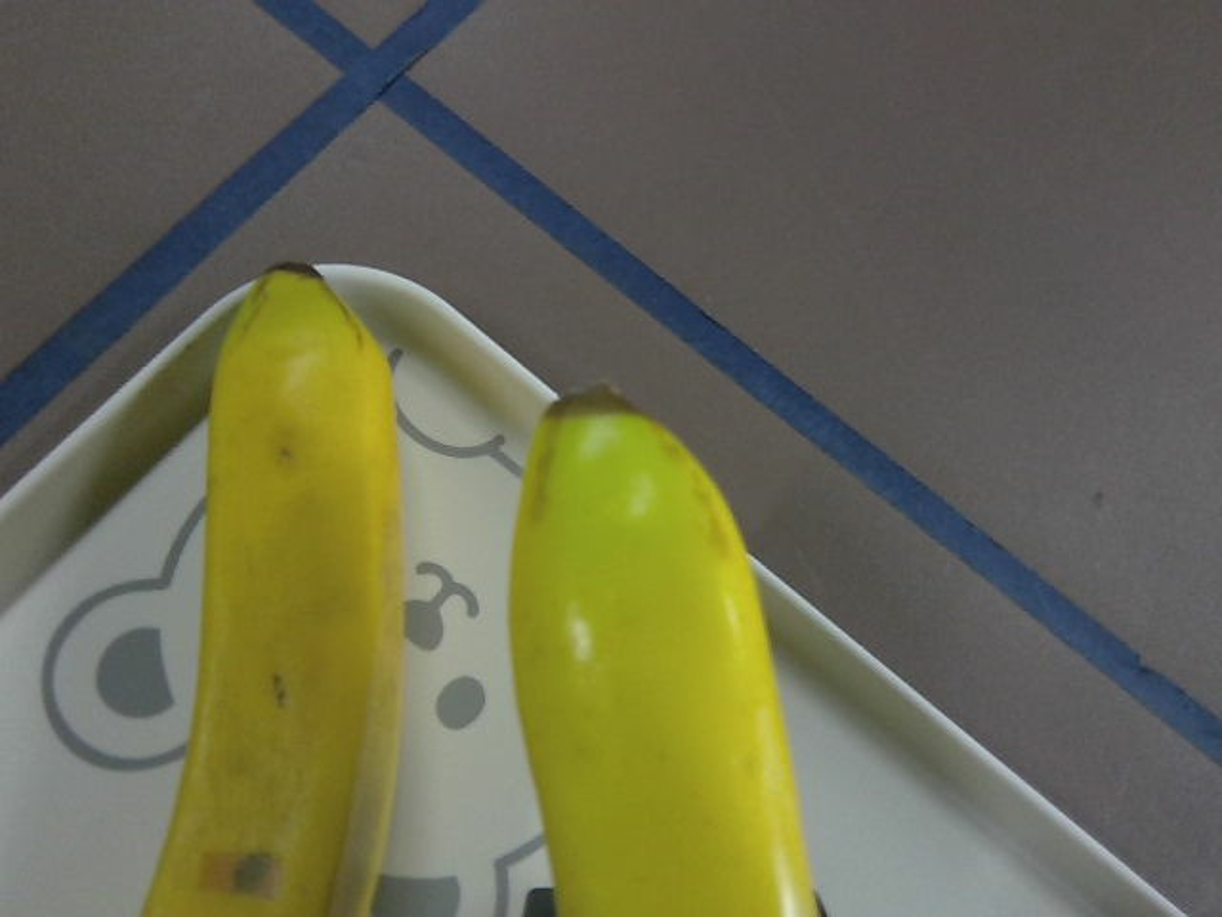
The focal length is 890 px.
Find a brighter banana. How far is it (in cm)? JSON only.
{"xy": [650, 669], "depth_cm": 11.3}
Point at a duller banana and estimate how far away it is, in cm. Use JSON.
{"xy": [289, 612], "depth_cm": 14.2}
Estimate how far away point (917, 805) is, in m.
0.19
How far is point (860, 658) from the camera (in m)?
0.19
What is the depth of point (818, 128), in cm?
23.4
